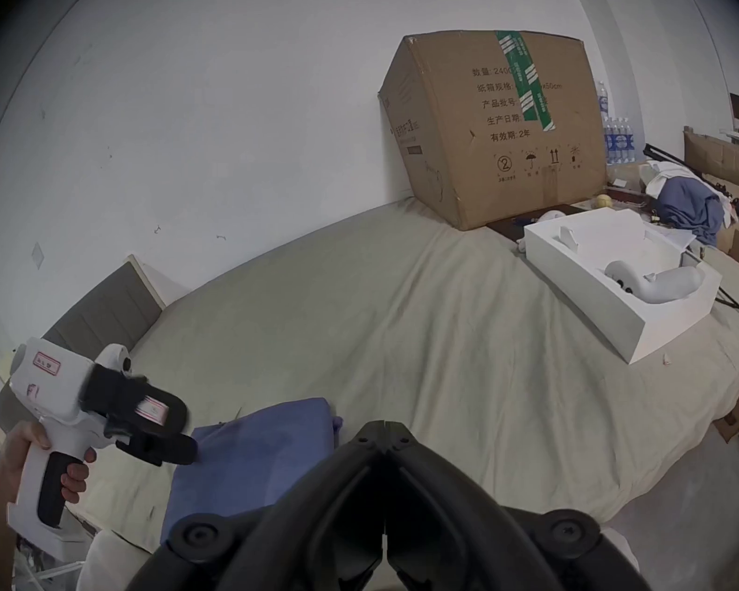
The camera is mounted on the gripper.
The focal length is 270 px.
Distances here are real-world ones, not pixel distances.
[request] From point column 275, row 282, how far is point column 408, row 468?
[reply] ~76.0 centimeters
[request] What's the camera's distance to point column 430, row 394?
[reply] ~27.1 centimeters
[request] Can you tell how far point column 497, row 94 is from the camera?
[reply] ~45.5 centimeters
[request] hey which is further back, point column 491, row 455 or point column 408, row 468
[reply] point column 491, row 455
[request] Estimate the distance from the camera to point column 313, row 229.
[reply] ~121.0 centimeters
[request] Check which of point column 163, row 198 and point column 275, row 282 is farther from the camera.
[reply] point column 163, row 198
